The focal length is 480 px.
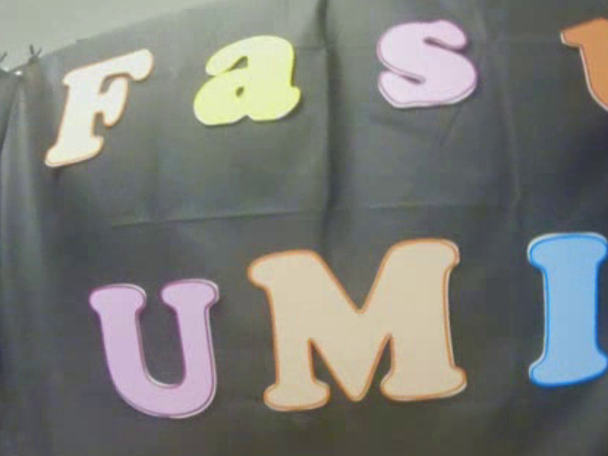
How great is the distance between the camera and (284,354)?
82.3 centimetres

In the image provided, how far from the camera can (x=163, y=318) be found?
86.5 centimetres

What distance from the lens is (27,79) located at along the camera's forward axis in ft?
3.377

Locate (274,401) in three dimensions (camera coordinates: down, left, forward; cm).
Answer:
(35.8, 5.9, 81.1)

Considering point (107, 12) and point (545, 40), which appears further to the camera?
point (107, 12)

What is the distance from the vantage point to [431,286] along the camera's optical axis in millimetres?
804

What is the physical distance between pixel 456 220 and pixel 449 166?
118 millimetres

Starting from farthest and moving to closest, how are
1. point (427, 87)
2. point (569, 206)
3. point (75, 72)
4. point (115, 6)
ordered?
point (115, 6) → point (75, 72) → point (427, 87) → point (569, 206)

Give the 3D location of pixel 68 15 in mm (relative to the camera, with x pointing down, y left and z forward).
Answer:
(-854, 794, 1297)

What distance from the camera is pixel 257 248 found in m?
0.866

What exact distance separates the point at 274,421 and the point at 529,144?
774 millimetres

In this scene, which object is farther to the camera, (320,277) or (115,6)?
(115,6)

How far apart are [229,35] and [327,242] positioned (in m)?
0.578

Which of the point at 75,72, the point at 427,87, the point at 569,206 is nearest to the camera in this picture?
the point at 569,206

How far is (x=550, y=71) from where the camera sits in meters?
0.846

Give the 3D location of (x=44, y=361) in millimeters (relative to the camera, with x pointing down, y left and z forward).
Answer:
(299, 579, 885)

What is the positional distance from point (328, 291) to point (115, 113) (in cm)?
64.2

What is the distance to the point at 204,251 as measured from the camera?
34.62 inches

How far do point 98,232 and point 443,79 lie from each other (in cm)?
77.4

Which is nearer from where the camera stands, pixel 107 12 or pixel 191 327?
pixel 191 327

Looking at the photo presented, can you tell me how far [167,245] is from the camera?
0.891m

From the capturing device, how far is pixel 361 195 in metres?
0.856

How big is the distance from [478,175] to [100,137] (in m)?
0.784
